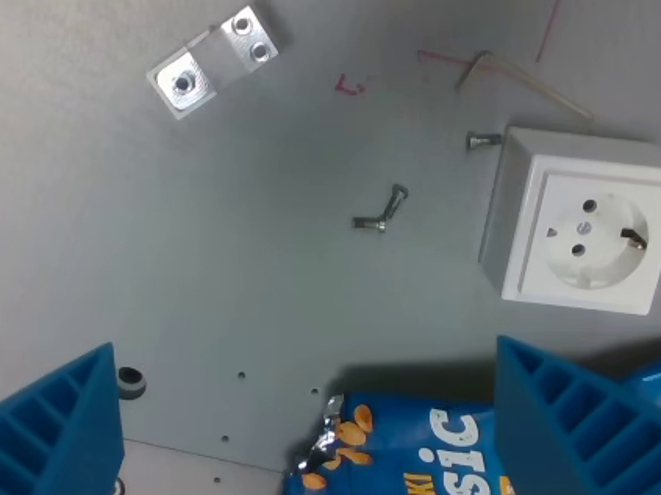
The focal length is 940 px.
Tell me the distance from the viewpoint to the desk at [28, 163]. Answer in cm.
41.6 cm
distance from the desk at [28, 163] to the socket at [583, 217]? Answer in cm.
23.9 cm
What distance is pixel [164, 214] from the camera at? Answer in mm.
426 mm
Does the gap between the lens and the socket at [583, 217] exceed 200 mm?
yes
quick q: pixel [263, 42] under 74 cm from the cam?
yes
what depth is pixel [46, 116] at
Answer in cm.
40.9 cm
